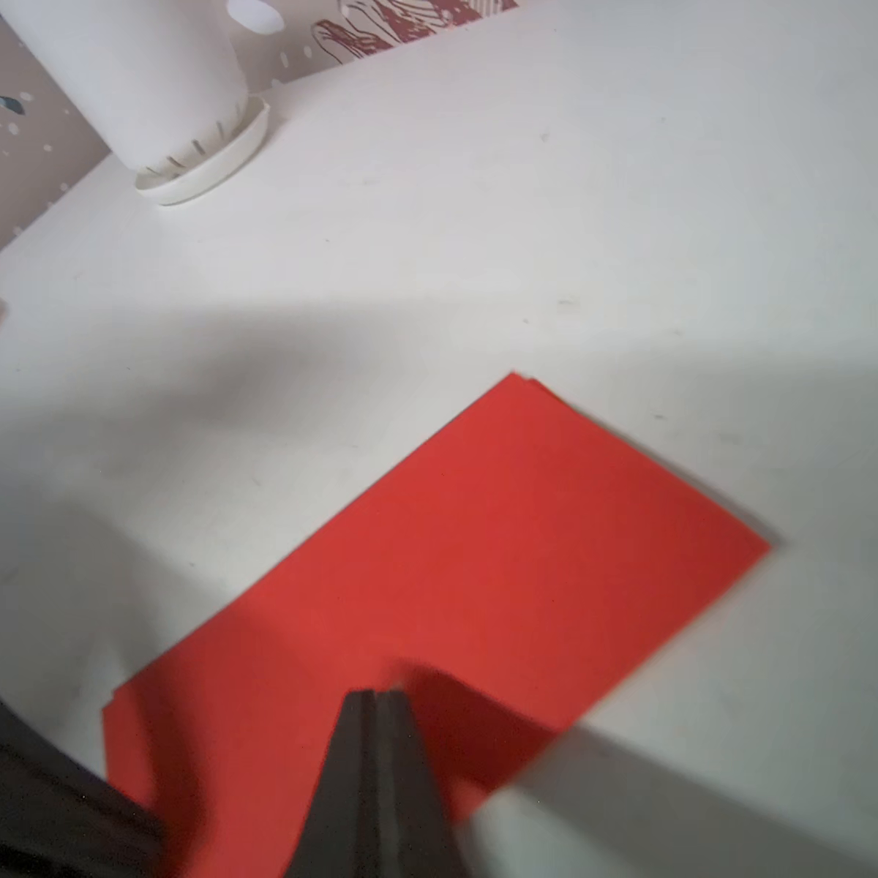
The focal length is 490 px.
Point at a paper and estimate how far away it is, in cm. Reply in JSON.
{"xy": [527, 556], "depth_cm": 11.1}
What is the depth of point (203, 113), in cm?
33.4
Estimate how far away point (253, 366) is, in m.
0.202
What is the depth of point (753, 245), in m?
0.139
